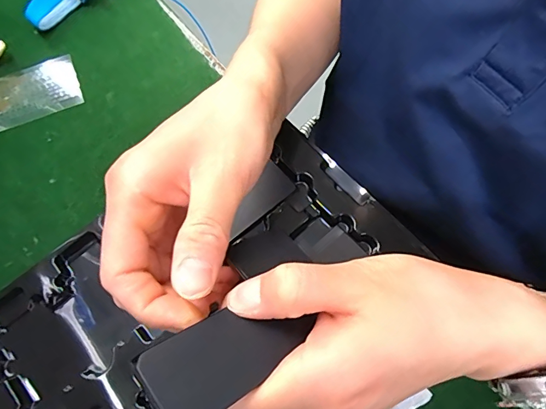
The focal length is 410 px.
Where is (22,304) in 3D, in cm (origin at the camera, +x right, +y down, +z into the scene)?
(-17.9, 7.1, 29.1)

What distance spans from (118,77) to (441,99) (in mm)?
289

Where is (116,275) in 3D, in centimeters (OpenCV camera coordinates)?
(-6.4, 2.9, 16.8)

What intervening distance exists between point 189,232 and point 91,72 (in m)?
0.29

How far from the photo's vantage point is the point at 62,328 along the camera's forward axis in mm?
290

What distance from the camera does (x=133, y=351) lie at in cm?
27.2

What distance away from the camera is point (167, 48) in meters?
0.40

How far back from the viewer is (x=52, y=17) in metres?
0.40

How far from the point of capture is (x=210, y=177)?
17.9 cm

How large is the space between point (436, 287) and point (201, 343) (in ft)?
0.32

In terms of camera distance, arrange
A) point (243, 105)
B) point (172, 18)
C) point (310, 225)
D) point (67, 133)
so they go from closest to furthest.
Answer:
point (243, 105), point (310, 225), point (67, 133), point (172, 18)

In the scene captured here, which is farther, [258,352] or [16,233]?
[16,233]

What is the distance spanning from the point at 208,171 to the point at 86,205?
203 mm

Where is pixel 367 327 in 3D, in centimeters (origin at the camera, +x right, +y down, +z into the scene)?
(3.5, 4.6, 15.6)

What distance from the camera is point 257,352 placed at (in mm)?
159

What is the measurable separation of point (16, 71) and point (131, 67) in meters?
0.11

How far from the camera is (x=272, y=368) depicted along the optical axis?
0.16 metres

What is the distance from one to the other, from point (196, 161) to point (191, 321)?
0.07 m

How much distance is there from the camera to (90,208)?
0.34m

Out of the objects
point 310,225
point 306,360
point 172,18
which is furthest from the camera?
point 172,18

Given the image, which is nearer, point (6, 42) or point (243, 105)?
point (243, 105)

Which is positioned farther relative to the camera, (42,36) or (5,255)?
(42,36)

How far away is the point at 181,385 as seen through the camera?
144 millimetres
